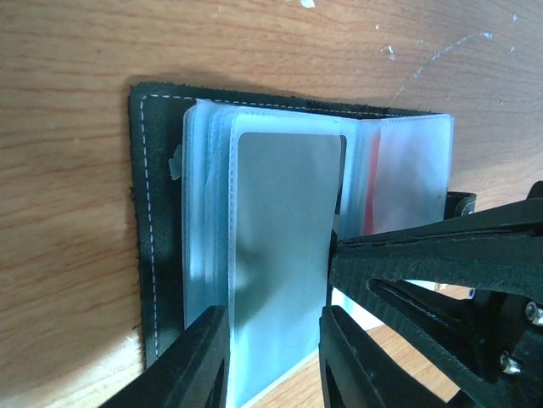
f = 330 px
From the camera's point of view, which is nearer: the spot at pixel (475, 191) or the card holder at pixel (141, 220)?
card holder at pixel (141, 220)
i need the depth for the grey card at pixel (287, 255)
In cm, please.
11.0
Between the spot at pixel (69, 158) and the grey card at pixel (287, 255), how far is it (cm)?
6.8
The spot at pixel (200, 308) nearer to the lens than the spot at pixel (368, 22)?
Yes.
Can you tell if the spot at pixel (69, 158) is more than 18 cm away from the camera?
No.
